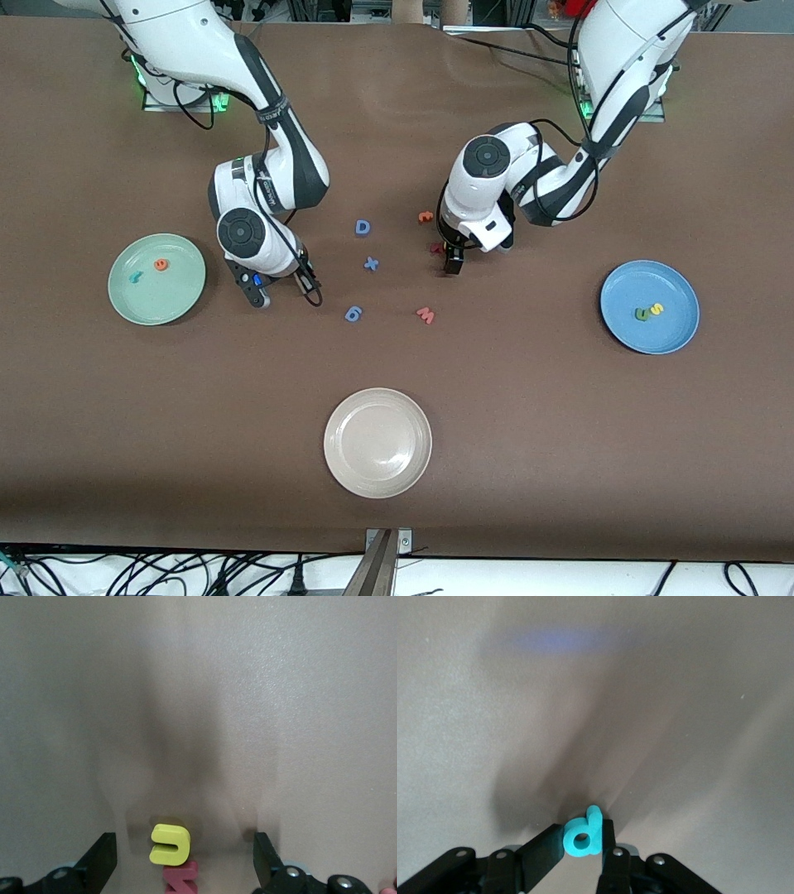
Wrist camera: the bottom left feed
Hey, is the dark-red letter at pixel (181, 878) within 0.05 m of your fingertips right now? Yes.
